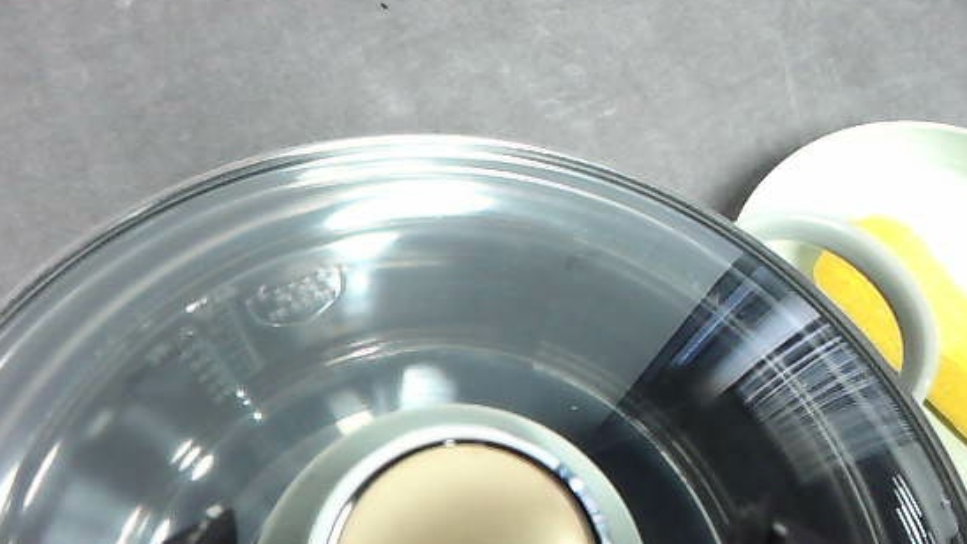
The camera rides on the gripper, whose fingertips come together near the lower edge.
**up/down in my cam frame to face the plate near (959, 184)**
It's up.

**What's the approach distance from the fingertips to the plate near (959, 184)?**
The plate near (959, 184): 28.6 centimeters.

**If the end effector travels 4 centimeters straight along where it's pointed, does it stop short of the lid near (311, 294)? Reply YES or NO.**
YES

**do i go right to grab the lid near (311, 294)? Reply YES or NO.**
NO

